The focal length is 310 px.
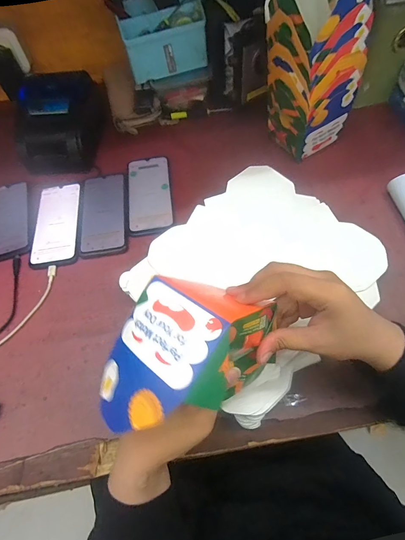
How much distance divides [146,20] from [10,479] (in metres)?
0.722

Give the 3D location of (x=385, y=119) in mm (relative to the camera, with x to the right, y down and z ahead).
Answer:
(360, -295, 620)

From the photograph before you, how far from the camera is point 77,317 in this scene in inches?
17.53

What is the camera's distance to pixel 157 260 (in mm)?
437

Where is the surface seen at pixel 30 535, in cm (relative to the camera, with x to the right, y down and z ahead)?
(-53.0, 81.9, 92.3)

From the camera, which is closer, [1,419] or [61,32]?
[1,419]

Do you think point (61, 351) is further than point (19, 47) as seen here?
No

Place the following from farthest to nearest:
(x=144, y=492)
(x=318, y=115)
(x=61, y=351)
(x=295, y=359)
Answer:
(x=318, y=115) > (x=61, y=351) > (x=295, y=359) > (x=144, y=492)

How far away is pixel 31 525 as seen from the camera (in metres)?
0.934

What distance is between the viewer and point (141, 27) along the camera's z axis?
1.807 ft

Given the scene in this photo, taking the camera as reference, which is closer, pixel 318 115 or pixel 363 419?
pixel 363 419

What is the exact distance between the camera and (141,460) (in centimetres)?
24.7

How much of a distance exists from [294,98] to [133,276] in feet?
1.149

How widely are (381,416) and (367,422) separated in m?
0.017

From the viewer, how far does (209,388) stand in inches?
8.59

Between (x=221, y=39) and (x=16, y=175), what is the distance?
1.475ft

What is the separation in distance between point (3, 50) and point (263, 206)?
58.7 centimetres

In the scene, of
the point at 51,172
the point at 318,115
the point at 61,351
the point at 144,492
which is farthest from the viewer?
the point at 51,172

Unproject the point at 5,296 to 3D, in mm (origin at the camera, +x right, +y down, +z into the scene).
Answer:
(-300, 41, 464)

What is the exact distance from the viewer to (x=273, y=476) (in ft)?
1.355

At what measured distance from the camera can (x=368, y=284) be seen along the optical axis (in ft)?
1.277

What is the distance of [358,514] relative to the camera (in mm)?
397

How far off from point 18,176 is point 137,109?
256mm
